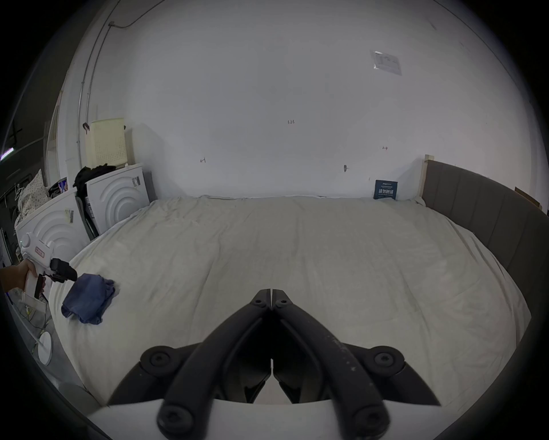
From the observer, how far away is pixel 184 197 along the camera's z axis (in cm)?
106.2

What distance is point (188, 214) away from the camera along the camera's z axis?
2.558ft

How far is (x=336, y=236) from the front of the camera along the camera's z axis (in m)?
0.534

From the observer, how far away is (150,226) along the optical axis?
0.659 meters

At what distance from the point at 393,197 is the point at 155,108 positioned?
2.015 m

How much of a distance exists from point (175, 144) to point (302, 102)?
3.280 ft

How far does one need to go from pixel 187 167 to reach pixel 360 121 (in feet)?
4.175

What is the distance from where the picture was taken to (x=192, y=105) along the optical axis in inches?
35.40

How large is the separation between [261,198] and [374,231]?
654mm

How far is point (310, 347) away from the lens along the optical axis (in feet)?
0.169

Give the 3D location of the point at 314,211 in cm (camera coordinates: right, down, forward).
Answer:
(18.7, -4.0, 74.2)

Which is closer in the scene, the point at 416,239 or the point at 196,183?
the point at 416,239

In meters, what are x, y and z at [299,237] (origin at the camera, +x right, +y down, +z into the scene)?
(0.083, 0.057, 0.538)

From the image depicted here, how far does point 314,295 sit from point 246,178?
923 mm

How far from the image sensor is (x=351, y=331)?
0.236m

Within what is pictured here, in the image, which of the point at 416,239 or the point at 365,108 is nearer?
the point at 416,239

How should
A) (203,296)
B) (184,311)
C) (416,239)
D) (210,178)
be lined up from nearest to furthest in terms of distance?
1. (184,311)
2. (203,296)
3. (416,239)
4. (210,178)

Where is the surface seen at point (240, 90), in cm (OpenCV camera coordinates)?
(-22.7, -84.8, 82.2)

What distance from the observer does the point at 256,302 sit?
0.090 meters

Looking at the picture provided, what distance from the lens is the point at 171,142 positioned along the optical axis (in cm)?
104.3

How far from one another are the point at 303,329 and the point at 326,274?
34.4cm

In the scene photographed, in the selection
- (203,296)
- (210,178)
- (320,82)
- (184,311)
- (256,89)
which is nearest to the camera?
(184,311)

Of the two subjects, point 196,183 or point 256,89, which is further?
point 196,183
